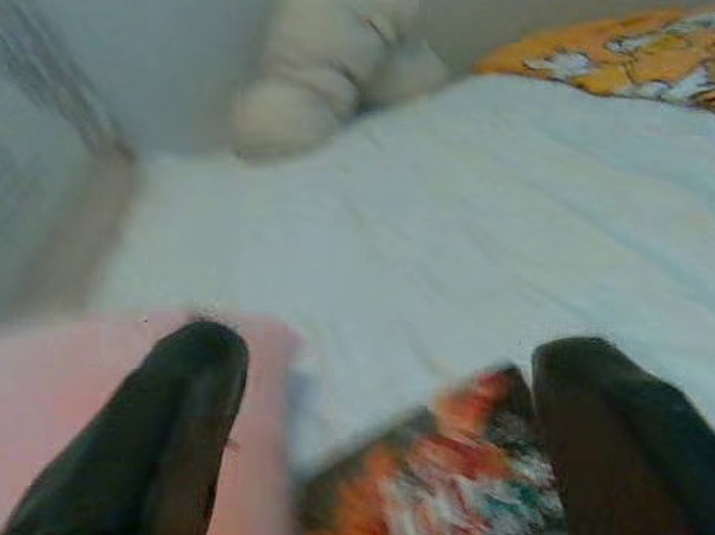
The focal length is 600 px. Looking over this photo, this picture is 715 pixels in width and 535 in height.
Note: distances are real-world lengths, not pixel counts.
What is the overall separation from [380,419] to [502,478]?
136 mm

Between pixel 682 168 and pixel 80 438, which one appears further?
pixel 682 168

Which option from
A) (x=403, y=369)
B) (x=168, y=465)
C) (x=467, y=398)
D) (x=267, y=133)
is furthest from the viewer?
(x=267, y=133)

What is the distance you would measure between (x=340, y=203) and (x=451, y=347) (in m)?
0.342

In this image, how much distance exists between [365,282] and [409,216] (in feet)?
0.452

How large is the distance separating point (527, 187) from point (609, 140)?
0.144m

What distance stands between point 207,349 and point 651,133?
2.378ft

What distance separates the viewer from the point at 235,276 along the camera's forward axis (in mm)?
607

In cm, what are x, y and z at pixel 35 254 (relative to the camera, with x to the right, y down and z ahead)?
(-35.4, -1.5, 63.7)

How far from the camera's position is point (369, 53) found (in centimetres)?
103.9

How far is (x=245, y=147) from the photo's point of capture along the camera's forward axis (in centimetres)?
99.4

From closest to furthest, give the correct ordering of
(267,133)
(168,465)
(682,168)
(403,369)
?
(168,465) → (403,369) → (682,168) → (267,133)

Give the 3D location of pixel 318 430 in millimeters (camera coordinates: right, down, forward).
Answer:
(-25, 106, 374)

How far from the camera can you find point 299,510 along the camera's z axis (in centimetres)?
26.8

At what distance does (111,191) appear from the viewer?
0.918m

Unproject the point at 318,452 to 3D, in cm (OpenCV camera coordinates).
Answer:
(-2.3, 11.4, 35.6)

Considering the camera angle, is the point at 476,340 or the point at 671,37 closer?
the point at 476,340

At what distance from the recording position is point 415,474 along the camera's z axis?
0.264m

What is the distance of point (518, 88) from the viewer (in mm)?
992

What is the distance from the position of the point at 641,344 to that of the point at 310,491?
0.242 meters

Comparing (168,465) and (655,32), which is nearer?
(168,465)

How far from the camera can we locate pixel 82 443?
0.065 metres

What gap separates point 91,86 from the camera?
1073 mm
